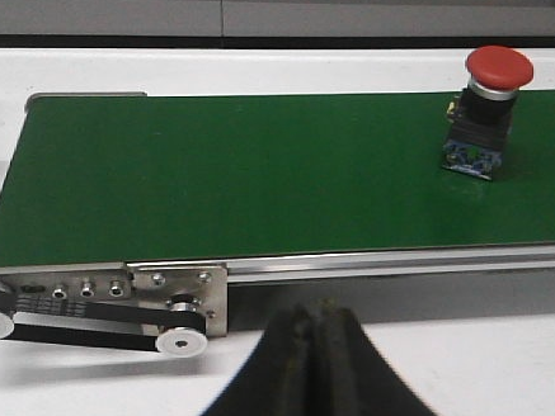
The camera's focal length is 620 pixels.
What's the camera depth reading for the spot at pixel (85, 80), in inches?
about 22.5 inches
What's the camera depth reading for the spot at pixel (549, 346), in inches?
about 15.6 inches
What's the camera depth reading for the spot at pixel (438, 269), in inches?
about 14.4 inches
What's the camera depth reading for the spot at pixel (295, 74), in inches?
about 23.5 inches
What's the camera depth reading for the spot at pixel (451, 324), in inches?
about 16.0 inches
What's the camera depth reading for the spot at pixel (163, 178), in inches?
about 15.3 inches
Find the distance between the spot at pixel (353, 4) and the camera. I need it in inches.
about 23.7 inches
